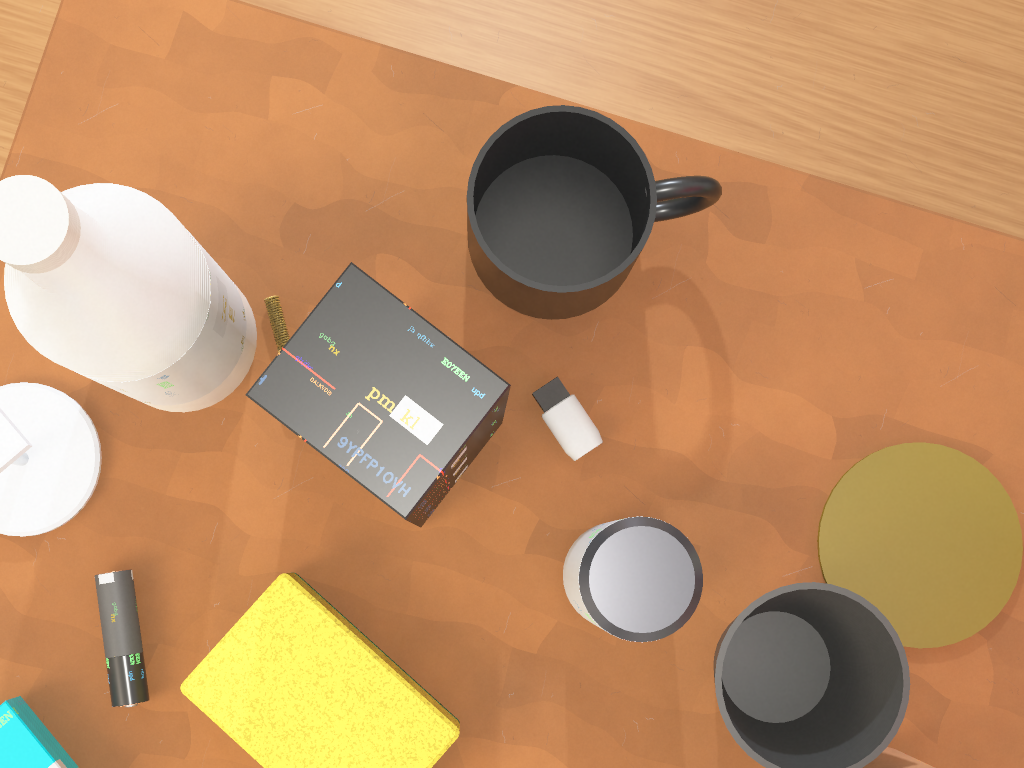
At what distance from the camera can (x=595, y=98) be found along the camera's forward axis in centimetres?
165.4

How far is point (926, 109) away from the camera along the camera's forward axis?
1.661 metres

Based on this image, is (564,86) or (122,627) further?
(564,86)

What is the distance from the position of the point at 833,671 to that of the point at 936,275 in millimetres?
209

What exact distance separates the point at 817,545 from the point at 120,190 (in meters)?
0.393

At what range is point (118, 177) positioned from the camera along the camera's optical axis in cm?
85.4

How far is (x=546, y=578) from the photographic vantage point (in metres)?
0.839

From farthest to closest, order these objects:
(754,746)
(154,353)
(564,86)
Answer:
(564,86), (754,746), (154,353)

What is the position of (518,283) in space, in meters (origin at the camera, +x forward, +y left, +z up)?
(0.768, -0.003, 0.046)

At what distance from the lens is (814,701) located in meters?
0.832

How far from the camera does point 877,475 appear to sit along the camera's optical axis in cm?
84.4

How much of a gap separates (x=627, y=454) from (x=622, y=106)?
867mm

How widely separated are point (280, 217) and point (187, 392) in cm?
12.5

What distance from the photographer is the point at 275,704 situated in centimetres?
78.9

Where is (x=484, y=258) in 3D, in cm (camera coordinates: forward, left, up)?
(77.9, 1.3, 5.8)

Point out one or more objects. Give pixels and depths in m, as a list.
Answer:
- coaster [923, 541]: 0.841 m
- box [383, 395]: 0.651 m

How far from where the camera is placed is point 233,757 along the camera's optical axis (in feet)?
2.711

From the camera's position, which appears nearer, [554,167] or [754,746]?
[754,746]
